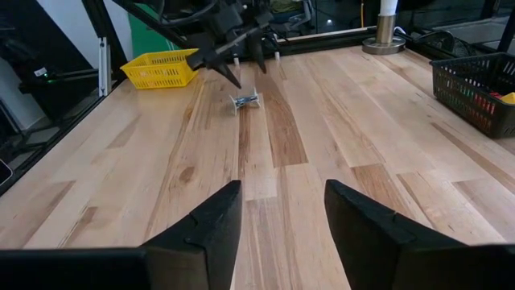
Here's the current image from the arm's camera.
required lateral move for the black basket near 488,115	right
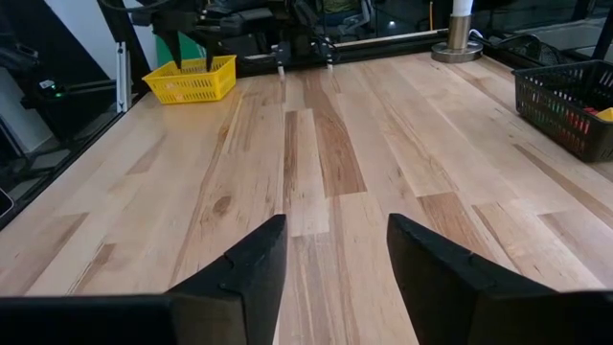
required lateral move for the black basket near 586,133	right
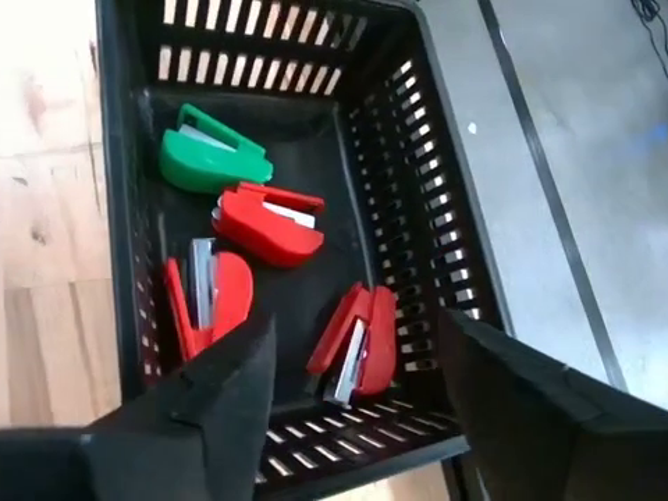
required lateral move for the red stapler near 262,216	left
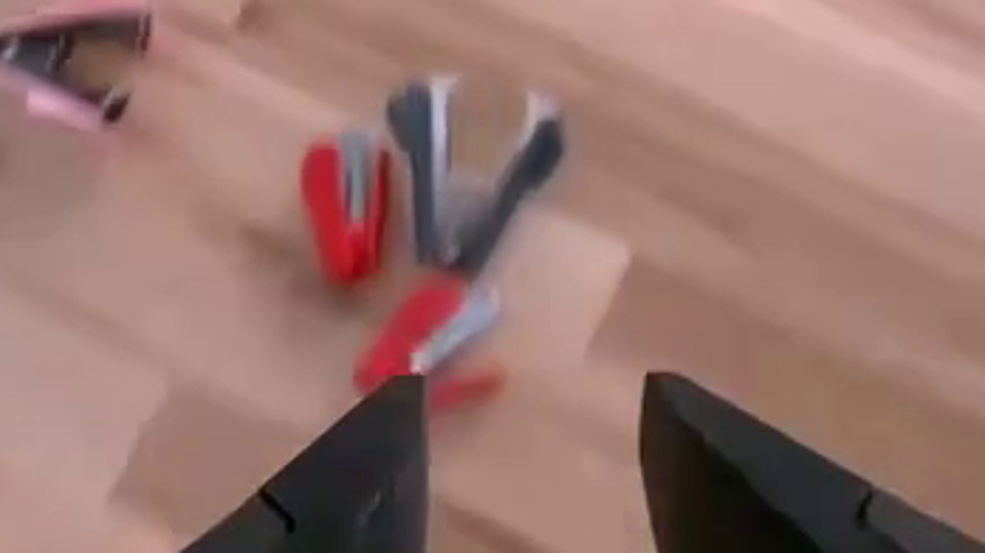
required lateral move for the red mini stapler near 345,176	left
